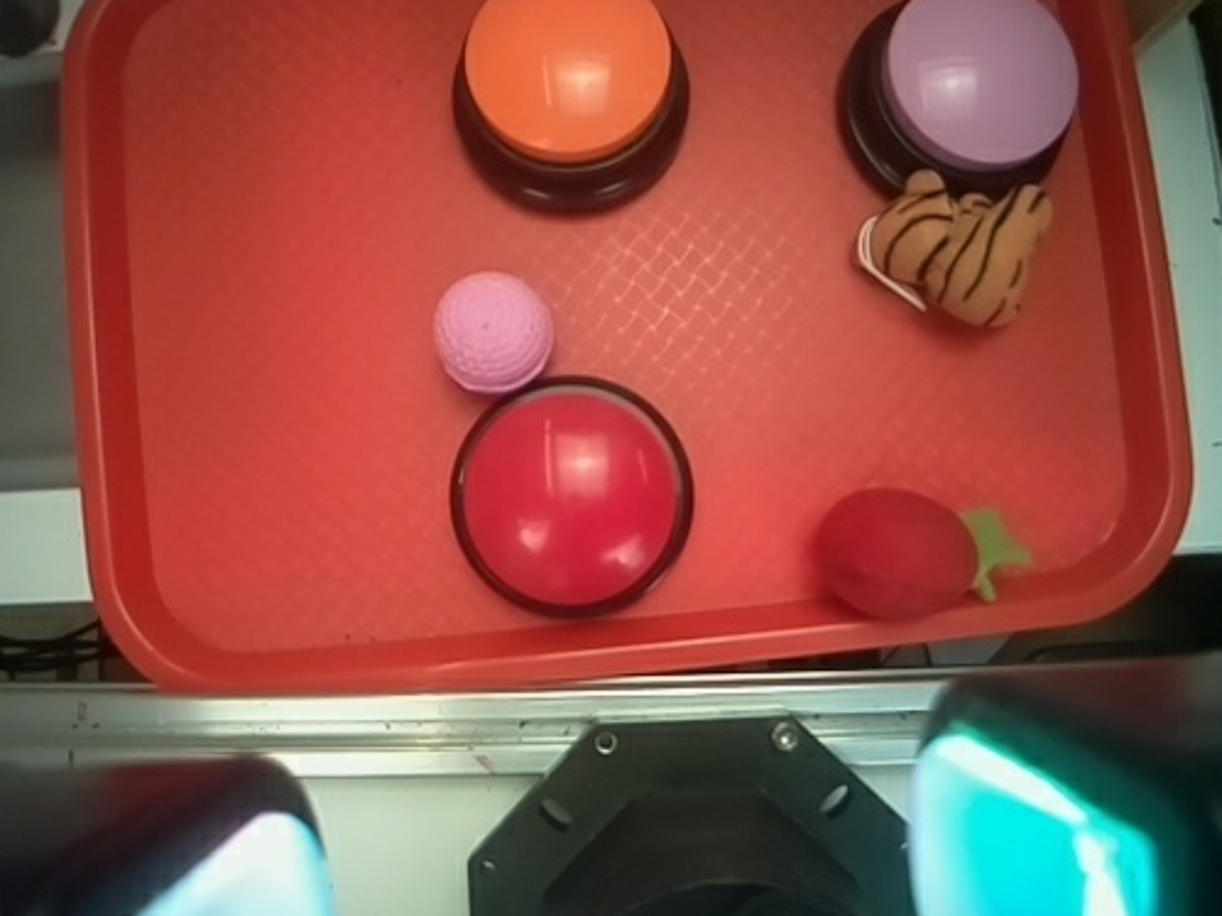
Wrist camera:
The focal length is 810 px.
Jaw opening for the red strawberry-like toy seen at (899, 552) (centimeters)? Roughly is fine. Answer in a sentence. The width of the red strawberry-like toy seen at (899, 552) is 4 centimeters.
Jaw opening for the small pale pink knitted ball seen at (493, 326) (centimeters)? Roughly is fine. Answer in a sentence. The width of the small pale pink knitted ball seen at (493, 326) is 4 centimeters.
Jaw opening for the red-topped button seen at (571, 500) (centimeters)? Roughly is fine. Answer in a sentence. The width of the red-topped button seen at (571, 500) is 8 centimeters.
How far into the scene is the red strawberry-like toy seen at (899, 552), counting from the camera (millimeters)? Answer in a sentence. Looking through the camera, the red strawberry-like toy seen at (899, 552) is about 279 millimeters away.
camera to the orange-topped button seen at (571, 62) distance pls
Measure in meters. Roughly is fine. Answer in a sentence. The range from the camera to the orange-topped button seen at (571, 62) is 0.27 meters.
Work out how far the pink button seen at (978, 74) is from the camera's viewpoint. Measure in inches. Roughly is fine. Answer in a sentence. The pink button seen at (978, 74) is at a depth of 11 inches.
